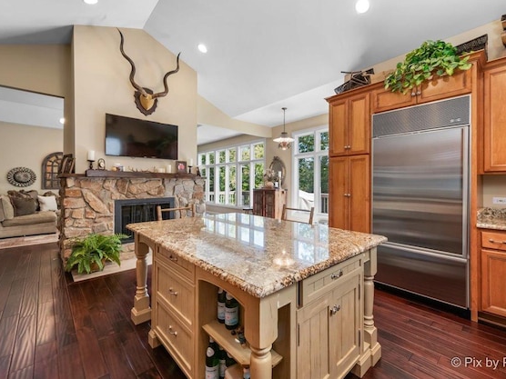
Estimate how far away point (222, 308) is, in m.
1.455
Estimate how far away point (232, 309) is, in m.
1.369
